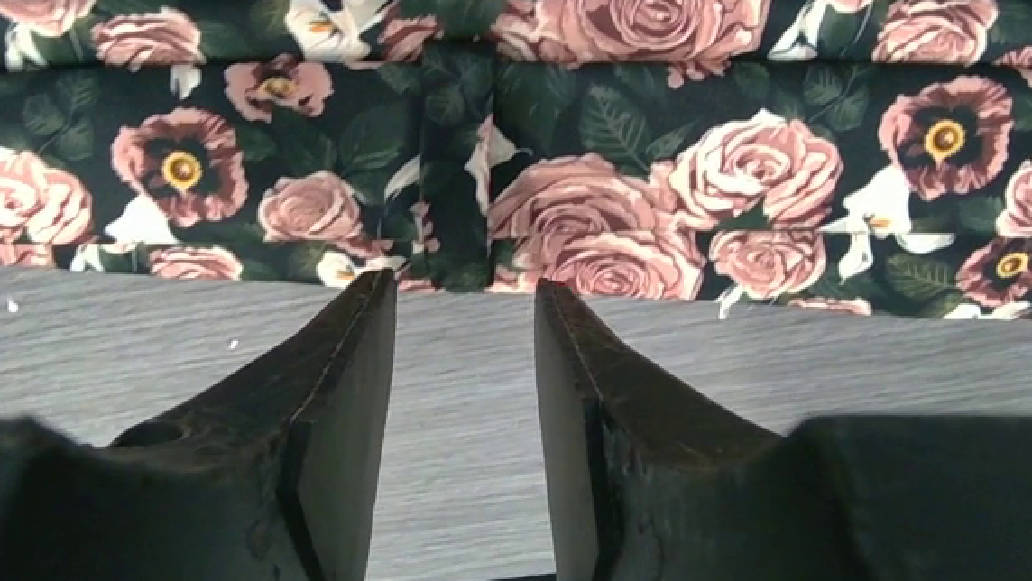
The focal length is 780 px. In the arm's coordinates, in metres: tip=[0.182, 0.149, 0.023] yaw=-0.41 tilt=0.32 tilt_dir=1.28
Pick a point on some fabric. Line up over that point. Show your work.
Fabric: at (903, 147)
Where the gripper would land: (459, 290)
Error right in the picture ≈ 0.079 m
Error up in the picture ≈ 0.030 m
Picture right, in the arm's axes = (cos(yaw), sin(yaw)) = (cos(-0.41), sin(-0.41)) = (0.917, -0.399)
Picture up, in the arm's axes = (-sin(yaw), cos(yaw)) = (0.399, 0.917)
Move = error right × picture right + error up × picture up = 0.079 × (0.917, -0.399) + 0.030 × (0.399, 0.917) = (0.084, -0.004) m
New position = tip + move = (0.182, 0.149) + (0.084, -0.004) = (0.266, 0.145) m
Length of the move = √(0.084² + (-0.004)²) = 0.084 m
Already lined up (within 0.02 m)? 0.084 ≥ 0.02, so no
